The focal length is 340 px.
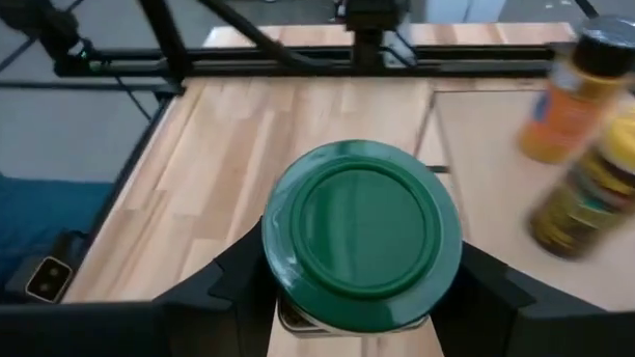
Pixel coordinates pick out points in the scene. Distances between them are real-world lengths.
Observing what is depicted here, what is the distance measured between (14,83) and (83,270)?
87.62 inches

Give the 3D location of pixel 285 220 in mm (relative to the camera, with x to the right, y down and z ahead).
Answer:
(-7, 9, 74)

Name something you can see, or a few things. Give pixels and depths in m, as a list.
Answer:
- green-lidded jar (359, 232): 0.072 m

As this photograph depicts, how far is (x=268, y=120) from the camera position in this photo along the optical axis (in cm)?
57.1

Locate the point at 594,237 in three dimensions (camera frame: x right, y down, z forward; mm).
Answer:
(176, 37, 212)

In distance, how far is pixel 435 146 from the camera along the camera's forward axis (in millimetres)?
508

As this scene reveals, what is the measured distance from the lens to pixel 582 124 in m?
0.255

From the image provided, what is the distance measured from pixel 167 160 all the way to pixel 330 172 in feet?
1.698

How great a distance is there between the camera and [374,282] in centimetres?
6.7

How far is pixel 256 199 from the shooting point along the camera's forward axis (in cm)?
47.4

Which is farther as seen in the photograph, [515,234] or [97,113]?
[97,113]

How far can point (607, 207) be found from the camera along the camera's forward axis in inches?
7.52

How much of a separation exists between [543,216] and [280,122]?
16.28 inches

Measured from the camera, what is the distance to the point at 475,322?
7.1 centimetres

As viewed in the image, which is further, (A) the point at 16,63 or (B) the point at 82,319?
(A) the point at 16,63

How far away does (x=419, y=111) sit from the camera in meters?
0.556

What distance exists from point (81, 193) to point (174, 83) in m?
0.258

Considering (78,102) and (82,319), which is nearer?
(82,319)
